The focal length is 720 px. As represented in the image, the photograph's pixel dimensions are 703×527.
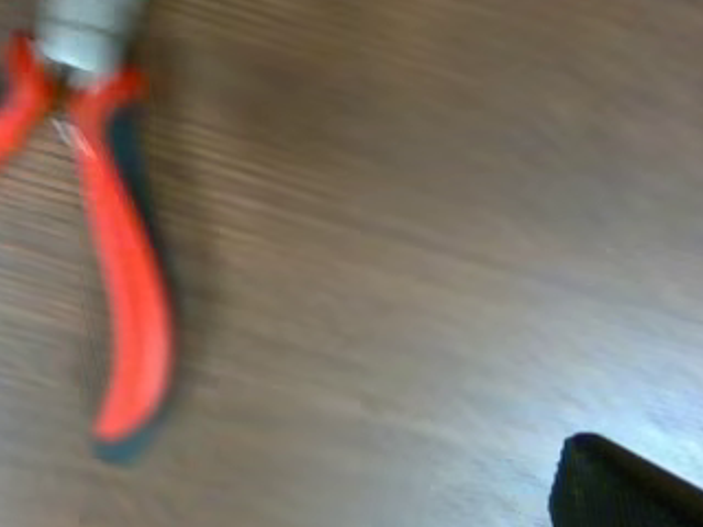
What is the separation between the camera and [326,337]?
0.151 meters

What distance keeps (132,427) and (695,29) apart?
0.432 ft

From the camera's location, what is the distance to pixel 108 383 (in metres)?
0.151

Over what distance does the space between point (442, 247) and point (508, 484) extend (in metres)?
0.058

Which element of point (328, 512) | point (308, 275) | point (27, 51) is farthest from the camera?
point (328, 512)

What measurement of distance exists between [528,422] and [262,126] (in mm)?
85

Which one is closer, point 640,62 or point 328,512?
point 640,62

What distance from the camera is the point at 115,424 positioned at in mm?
142

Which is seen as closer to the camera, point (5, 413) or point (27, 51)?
point (27, 51)

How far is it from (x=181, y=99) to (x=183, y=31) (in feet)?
0.041

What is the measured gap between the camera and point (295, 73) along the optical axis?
0.131 metres

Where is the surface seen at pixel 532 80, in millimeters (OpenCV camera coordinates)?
(32, -34, 136)

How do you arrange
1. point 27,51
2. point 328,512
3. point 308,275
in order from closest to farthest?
point 27,51
point 308,275
point 328,512

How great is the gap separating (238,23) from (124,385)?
0.074 meters

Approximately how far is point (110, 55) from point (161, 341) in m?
0.055

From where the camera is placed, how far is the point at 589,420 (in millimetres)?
163

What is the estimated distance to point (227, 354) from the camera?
5.92 inches

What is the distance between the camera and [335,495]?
0.166 meters

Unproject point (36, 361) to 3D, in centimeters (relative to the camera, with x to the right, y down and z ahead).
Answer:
(-6.8, 2.2, 14.7)

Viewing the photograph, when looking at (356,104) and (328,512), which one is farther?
(328,512)

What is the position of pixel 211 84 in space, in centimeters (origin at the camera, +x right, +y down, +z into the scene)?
(-2.6, -3.3, 13.0)

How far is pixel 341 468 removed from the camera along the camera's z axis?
163mm

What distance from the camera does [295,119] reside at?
0.439ft
